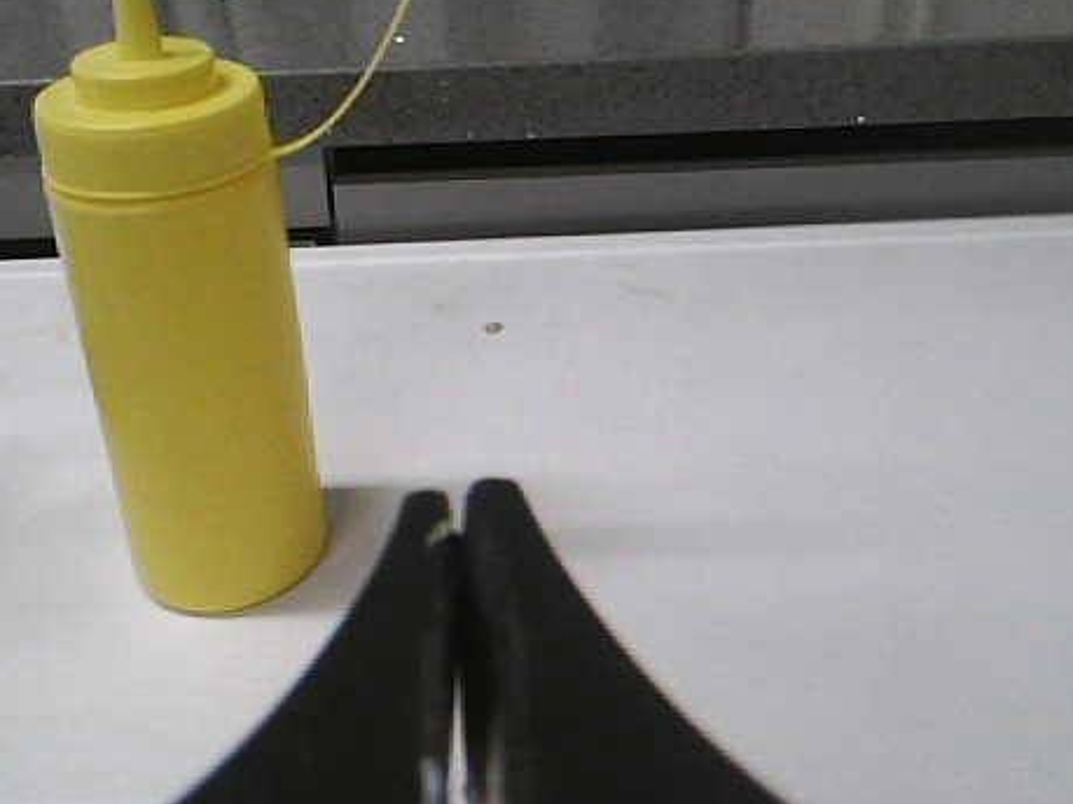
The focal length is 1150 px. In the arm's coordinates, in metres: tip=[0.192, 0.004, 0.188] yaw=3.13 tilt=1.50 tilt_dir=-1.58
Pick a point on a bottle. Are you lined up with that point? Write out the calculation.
Bottle: at (190, 358)
Spot straight below the gripper: below the image
Error right in the image ≈ -0.084 m
Error up in the image ≈ 0.187 m
Image right, in the arm's axes = (cos(yaw), sin(yaw)) = (cos(3.13), sin(3.13)) = (-1.000, 0.012)
Image up, in the arm's axes = (-sin(yaw), cos(yaw)) = (-0.012, -1.000)
Move = error right × image right + error up × image up = -0.084 × (-1.000, 0.012) + 0.187 × (-0.012, -1.000) = (0.082, -0.188) m
Target = tip + move = (0.192, 0.004) + (0.082, -0.188) = (0.274, -0.184) m
Distance to move = √(0.082² + (-0.188)²) = 0.205 m
Lined up (within 0.02 m)? 0.205 ≥ 0.02, so no
